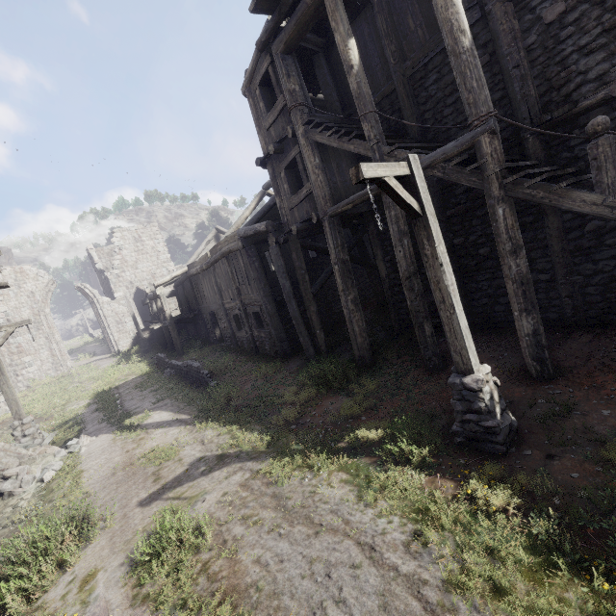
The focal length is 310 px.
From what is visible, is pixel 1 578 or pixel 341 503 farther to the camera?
pixel 1 578

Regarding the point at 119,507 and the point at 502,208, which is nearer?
the point at 502,208

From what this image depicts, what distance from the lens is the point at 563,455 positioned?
446 cm

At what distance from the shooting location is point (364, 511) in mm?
4430

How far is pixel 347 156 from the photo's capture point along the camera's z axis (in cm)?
1030

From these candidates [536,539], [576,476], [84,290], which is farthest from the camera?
[84,290]

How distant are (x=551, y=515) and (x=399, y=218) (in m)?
6.22

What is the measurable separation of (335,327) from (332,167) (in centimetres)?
756

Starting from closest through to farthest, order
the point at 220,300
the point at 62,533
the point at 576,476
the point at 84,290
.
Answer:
the point at 576,476 < the point at 62,533 < the point at 220,300 < the point at 84,290

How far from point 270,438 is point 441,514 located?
421 cm

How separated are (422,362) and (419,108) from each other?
284 inches

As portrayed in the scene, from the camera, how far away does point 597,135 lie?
4762mm

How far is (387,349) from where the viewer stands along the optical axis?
10.2 meters

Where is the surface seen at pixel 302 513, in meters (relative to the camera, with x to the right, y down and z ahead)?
(-0.08, 3.16, 4.73)

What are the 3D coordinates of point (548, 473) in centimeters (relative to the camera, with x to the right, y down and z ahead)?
(333, 229, 427)

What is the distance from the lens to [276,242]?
1173 cm

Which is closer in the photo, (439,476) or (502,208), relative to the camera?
(439,476)

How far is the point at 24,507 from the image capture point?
766 cm

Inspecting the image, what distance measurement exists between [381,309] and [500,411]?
8.55 m

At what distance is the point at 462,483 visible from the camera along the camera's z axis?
434cm

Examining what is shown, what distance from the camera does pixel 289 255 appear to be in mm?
14586

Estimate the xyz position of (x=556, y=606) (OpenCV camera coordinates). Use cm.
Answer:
(222, 267, 275)

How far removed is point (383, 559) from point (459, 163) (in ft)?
22.7
